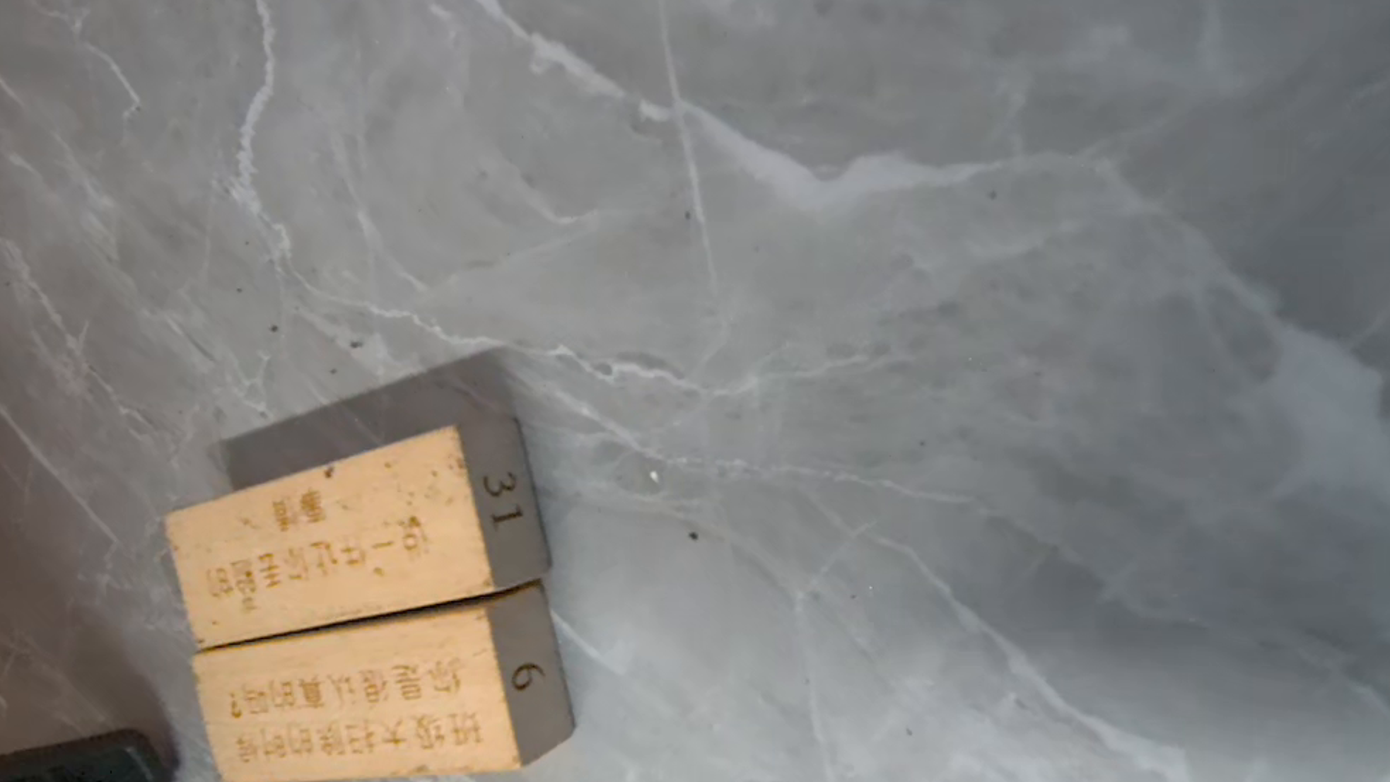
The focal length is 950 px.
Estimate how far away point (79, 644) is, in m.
0.220
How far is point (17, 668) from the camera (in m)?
0.233
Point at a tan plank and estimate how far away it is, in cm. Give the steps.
Location: (399, 529)
Edge pixels: (339, 462), (375, 614)
Size in pixels = √((375 - 339)² + (614 - 462)²) = 156 px
True size ≈ 2.4 cm
Depth = focal length × true size / size in pixels = 950 × 2.4 / 156 = 14.6 cm
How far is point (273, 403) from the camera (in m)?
0.180
